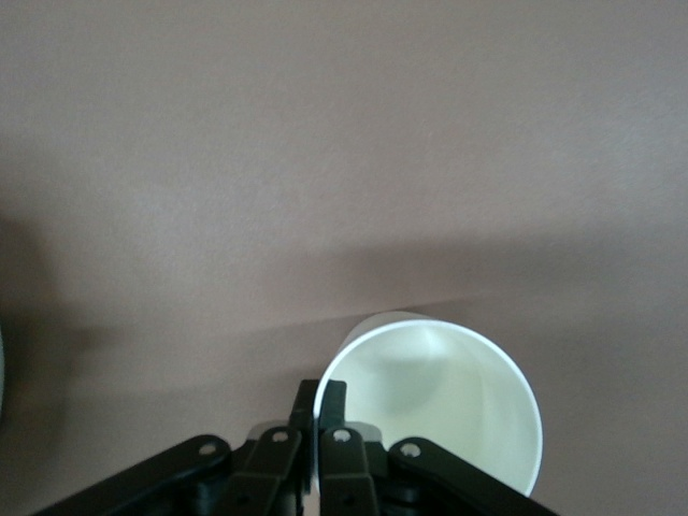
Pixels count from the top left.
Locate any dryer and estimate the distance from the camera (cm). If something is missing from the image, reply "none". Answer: none
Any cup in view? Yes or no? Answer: Yes.
